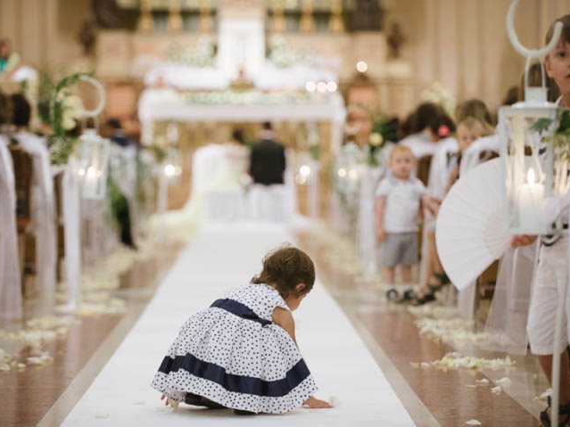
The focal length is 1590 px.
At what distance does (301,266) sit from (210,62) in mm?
25519

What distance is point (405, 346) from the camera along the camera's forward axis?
9.37m

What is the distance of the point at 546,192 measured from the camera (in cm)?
569

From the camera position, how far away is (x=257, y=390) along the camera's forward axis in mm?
6563

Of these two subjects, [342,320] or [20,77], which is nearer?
[342,320]

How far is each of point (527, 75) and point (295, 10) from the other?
29573mm

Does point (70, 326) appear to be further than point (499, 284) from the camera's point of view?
Yes

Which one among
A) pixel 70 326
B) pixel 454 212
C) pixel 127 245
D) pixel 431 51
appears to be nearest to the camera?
pixel 454 212

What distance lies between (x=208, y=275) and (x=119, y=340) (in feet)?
17.4

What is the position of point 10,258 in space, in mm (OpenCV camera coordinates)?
(-1863, 303, 10779)

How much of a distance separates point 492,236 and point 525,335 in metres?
1.02

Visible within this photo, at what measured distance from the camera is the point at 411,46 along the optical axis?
35.2 metres

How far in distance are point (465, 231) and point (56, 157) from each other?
5.67 metres

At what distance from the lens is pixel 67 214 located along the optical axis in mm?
11503

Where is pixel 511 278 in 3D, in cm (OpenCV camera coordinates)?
(115, 33, 811)

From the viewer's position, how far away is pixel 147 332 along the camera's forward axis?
9984 millimetres

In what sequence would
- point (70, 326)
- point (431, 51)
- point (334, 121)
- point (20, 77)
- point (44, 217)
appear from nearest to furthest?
point (70, 326) < point (44, 217) < point (20, 77) < point (334, 121) < point (431, 51)

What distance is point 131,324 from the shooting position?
417 inches

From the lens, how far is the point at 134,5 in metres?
34.6

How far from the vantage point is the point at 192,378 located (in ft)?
21.4

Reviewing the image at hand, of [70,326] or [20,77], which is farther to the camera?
[20,77]

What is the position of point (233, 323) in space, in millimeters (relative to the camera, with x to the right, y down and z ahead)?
(-215, 455, 6600)

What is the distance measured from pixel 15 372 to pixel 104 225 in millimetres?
9233
